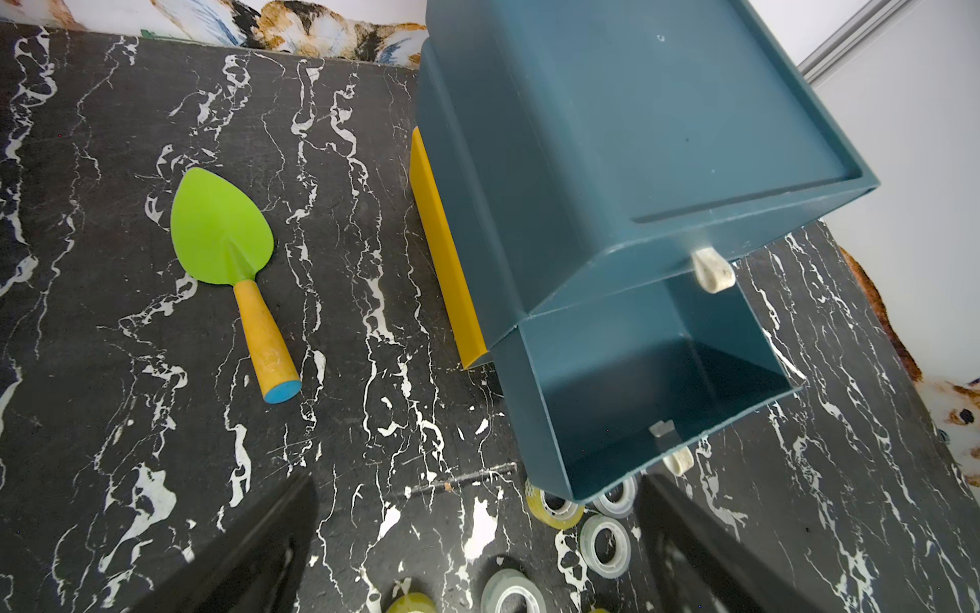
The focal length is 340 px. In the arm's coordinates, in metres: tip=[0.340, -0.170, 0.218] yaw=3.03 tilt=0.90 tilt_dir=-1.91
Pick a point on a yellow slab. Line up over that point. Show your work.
Yellow slab: pixel (445, 255)
Where the gripper would land: (410, 467)
Offset right in the image ≈ 0.011 m
Offset up in the image ≈ 0.151 m
Image right, in the arm's axes = (cos(yaw), sin(yaw)) = (cos(3.03), sin(3.03)) = (-0.994, 0.111)
Image up, in the arm's axes = (-sin(yaw), cos(yaw)) = (-0.111, -0.994)
Move = offset right * image right + offset up * image up = 0.011 * (-0.994, 0.111) + 0.151 * (-0.111, -0.994) = (-0.028, -0.149) m
New position = tip + move = (0.340, -0.170) + (-0.028, -0.149) = (0.312, -0.319) m
Length of the move = sqrt((-0.028)^2 + (-0.149)^2) = 0.152 m
Lined up already (within 0.02 m)? 0.152 >= 0.02, so no
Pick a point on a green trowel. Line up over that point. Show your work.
Green trowel: pixel (222, 229)
Where the gripper would land: (410, 467)
Offset right in the image ≈ -0.175 m
Offset up in the image ≈ 0.178 m
Image right, in the arm's axes = (cos(yaw), sin(yaw)) = (cos(3.03), sin(3.03)) = (-0.994, 0.111)
Image up, in the arm's axes = (-sin(yaw), cos(yaw)) = (-0.111, -0.994)
Move = offset right * image right + offset up * image up = -0.175 * (-0.994, 0.111) + 0.178 * (-0.111, -0.994) = (0.154, -0.196) m
New position = tip + move = (0.340, -0.170) + (0.154, -0.196) = (0.494, -0.366) m
Length of the move = sqrt(0.154^2 + (-0.196)^2) = 0.249 m
Lined up already (within 0.02 m)? 0.249 >= 0.02, so no
